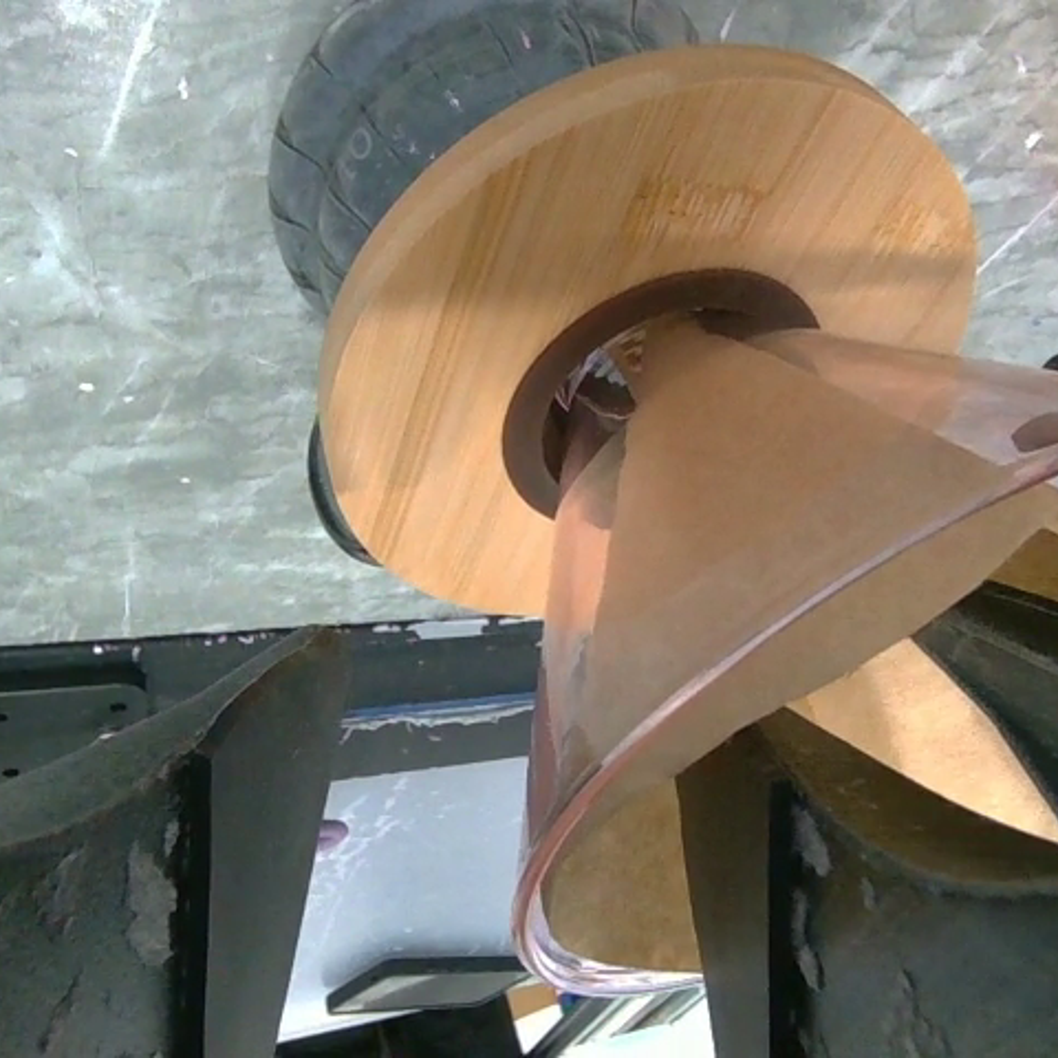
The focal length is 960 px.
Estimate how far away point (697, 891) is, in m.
0.120
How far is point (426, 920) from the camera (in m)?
0.653
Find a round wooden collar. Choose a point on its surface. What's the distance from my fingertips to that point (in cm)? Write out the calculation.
Where the fingertips would meet: pixel (503, 647), depth: about 14.9 cm
Round wooden collar: pixel (721, 164), depth: about 13.5 cm
Forward = object depth - fingertip depth = 13.5 - 14.9 = -1.4 cm
Right of the fingertips: about 3.2 cm
Down from the fingertips: about -7.0 cm
Straight-line distance = sqrt(forward^2 + right^2 + down^2) = sqrt((-1.4)^2 + 3.2^2 + (-7.0)^2) = 7.8 cm
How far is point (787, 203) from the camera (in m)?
0.143
